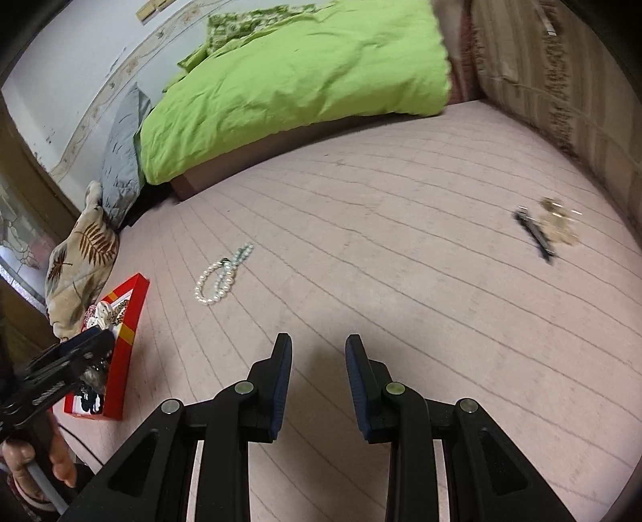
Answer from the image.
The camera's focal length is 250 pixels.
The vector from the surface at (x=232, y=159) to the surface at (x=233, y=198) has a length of 16 cm.
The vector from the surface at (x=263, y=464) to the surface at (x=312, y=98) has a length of 50 cm.
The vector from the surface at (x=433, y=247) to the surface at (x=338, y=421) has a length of 17 cm.
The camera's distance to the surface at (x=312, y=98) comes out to 35 cm.
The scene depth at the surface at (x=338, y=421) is 16 cm.
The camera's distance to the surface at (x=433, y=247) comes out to 21 cm.
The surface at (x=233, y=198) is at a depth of 44 cm.
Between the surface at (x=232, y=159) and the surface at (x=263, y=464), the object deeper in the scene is the surface at (x=232, y=159).
